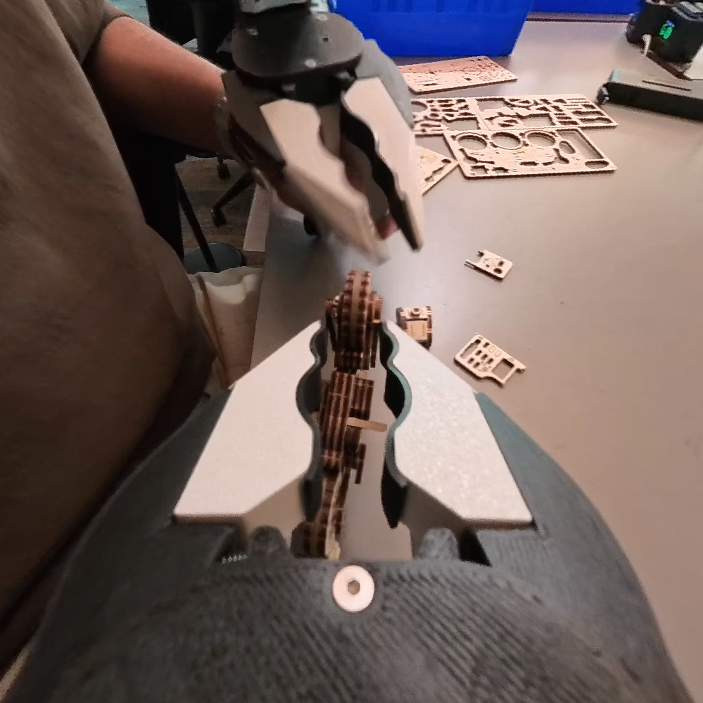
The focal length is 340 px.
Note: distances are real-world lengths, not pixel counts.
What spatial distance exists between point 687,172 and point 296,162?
0.45 m

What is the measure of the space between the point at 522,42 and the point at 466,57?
5.30 inches

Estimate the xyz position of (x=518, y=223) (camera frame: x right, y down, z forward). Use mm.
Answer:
(152, -116, 309)

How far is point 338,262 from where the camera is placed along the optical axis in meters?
0.28

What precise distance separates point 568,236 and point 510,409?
0.625 feet

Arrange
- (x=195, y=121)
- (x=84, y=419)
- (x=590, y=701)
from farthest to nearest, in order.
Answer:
(x=195, y=121)
(x=84, y=419)
(x=590, y=701)

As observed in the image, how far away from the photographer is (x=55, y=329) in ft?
0.58

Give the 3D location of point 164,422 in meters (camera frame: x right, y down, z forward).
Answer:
(-0.123, 0.047, 0.226)

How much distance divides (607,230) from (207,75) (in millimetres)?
382

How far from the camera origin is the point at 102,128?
0.23 meters

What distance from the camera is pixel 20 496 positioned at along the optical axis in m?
0.16

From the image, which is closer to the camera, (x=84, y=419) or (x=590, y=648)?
(x=590, y=648)

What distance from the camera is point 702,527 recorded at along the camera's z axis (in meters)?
0.17

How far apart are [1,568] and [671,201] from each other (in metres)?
0.56

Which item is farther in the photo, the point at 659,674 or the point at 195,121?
the point at 195,121

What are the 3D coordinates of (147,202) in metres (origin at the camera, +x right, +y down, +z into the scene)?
(-0.237, -0.173, 0.401)

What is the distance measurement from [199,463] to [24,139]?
0.739 feet

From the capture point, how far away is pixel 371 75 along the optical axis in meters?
0.18

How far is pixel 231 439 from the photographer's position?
0.08 m

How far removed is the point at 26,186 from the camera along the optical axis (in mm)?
180

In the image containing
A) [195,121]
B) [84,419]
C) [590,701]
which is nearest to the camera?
[590,701]

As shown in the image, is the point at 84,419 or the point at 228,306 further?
the point at 228,306

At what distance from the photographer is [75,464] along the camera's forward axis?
0.18 metres
